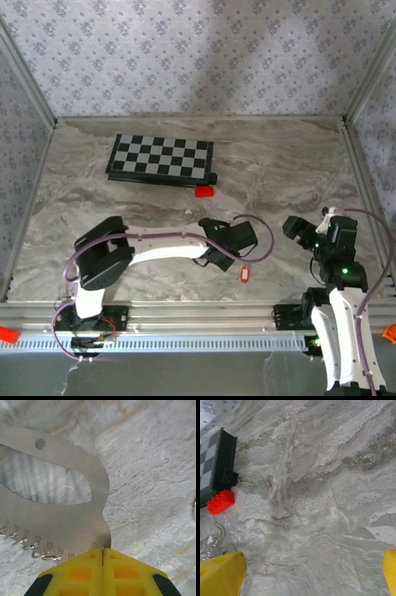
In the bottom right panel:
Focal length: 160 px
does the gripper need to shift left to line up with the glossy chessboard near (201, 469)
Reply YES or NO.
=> YES.
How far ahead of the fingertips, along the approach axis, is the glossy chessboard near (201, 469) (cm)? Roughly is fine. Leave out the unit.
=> 32
